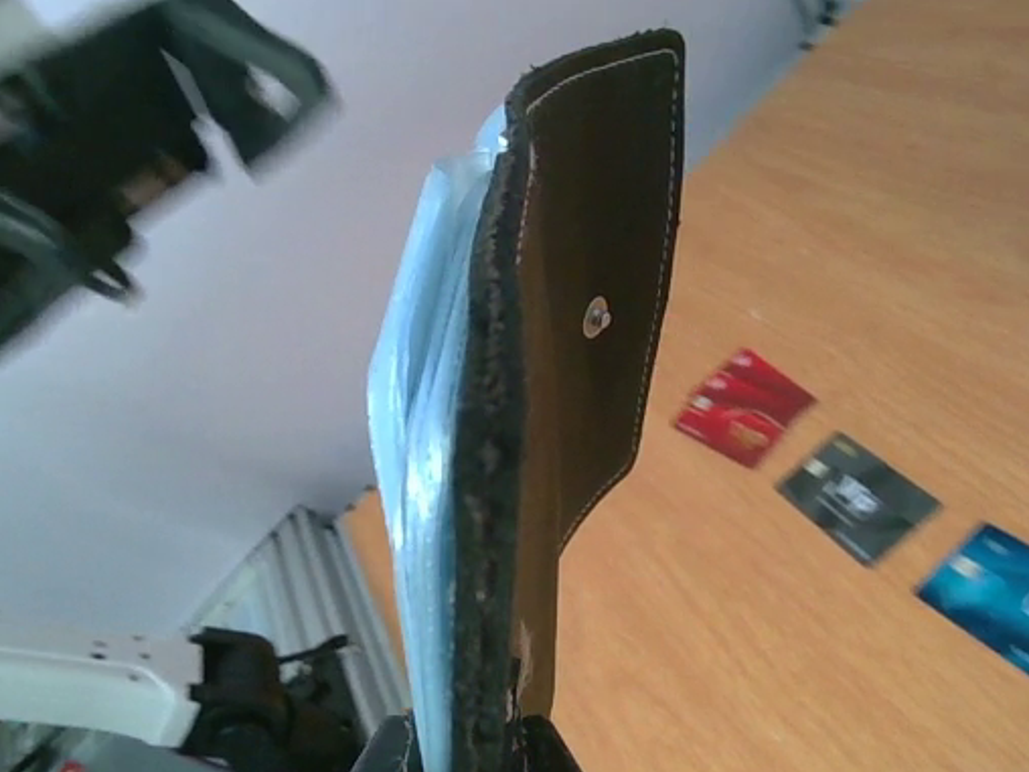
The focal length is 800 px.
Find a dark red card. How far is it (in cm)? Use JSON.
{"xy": [746, 404], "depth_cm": 55.8}
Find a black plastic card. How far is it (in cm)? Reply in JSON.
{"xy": [845, 489], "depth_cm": 47.7}
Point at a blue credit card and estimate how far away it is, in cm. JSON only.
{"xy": [1007, 592], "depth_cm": 39.2}
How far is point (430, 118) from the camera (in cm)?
71.0
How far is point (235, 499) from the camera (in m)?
0.85
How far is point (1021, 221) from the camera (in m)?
0.49
